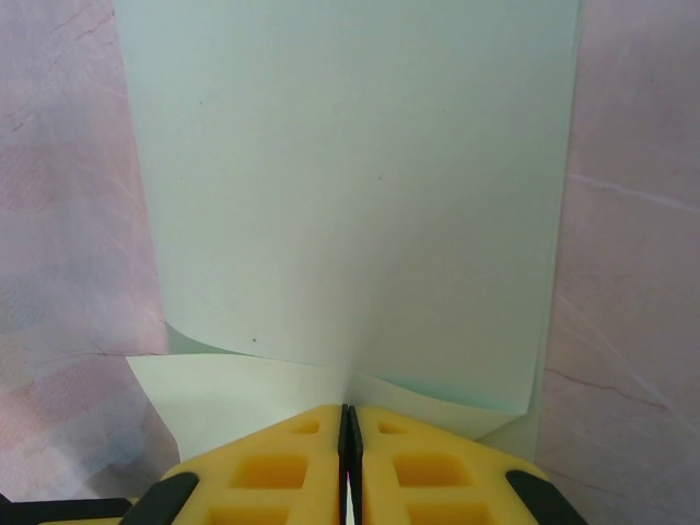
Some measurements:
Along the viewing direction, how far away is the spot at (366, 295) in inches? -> 3.2 in
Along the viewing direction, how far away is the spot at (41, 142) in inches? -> 5.3 in
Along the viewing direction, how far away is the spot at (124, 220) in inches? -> 4.7 in
